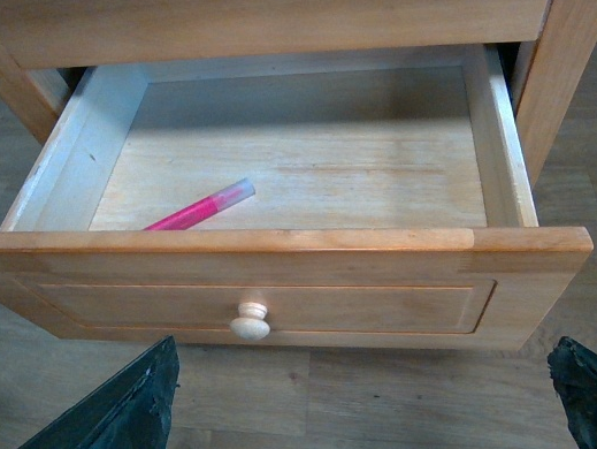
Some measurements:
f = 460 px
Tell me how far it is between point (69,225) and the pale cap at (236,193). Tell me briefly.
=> Close to 137mm.
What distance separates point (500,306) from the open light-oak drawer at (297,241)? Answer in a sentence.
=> That's roughly 130mm.
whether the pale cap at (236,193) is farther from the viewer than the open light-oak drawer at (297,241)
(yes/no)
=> Yes.
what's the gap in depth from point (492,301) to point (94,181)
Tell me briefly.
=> Looks like 153mm.
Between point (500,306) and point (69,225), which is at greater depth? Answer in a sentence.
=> My answer is point (69,225).
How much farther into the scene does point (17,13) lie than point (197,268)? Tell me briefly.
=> 61mm, approximately.
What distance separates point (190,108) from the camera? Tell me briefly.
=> 477mm, roughly.
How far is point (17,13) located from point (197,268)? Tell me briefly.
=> 221mm or so.
